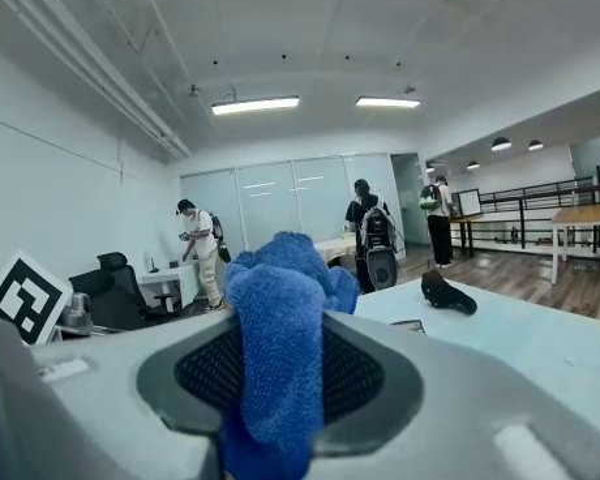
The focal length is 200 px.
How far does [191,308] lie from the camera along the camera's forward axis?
9.300ft

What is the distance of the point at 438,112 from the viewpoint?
10.672ft

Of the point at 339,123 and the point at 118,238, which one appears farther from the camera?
the point at 339,123

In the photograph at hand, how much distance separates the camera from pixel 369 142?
12.500 feet

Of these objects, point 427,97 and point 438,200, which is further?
point 427,97

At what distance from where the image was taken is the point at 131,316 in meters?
1.099

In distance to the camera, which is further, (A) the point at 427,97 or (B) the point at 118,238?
(A) the point at 427,97

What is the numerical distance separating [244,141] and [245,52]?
156.3cm

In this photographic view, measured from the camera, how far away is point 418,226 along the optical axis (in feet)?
14.932

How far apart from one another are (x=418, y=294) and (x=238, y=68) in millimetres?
3496

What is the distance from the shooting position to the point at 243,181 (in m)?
3.350

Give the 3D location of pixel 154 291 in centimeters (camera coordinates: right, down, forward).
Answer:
(-191.9, 74.4, 224.0)

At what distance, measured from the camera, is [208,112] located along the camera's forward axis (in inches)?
93.10

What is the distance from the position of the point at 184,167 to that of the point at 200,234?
1.490m

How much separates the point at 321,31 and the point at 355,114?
2.056 metres

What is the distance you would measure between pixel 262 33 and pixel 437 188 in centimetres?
347.4

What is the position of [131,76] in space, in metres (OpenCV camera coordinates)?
(-2.291, -2.167, 1.560)

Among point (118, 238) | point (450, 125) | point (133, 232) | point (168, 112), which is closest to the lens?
point (118, 238)

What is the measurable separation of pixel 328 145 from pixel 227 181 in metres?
2.092

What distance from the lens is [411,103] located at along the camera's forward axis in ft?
8.555

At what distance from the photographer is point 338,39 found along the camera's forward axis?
2.012 m

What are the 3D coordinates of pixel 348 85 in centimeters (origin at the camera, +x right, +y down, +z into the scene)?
(97.8, -285.8, 299.2)

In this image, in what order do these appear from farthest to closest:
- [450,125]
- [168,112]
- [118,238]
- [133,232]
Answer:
[450,125] > [168,112] > [133,232] > [118,238]
